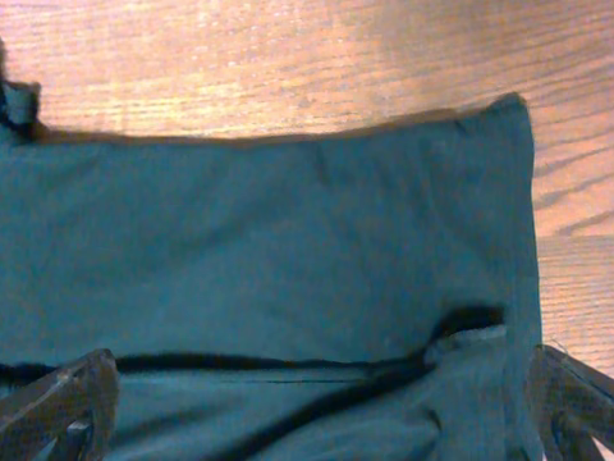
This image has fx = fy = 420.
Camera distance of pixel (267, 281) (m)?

0.310 m.

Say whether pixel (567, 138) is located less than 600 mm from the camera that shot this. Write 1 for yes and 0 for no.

1

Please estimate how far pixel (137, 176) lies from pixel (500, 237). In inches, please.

10.7 in.

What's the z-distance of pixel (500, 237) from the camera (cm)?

27.9 cm.

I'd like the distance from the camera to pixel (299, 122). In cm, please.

30.0 cm.

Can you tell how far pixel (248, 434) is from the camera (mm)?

316 mm.

